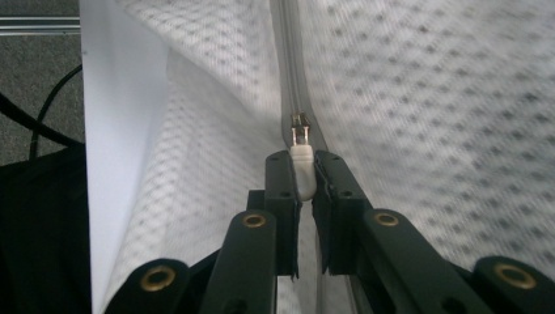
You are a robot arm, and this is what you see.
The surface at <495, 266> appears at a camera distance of 57mm.
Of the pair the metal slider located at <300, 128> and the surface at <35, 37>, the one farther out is the surface at <35, 37>.
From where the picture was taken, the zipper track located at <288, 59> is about 137mm away.
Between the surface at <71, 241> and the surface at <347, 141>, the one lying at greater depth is the surface at <71, 241>.
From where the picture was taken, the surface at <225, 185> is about 155mm away.
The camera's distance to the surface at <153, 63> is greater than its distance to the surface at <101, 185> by 41mm.
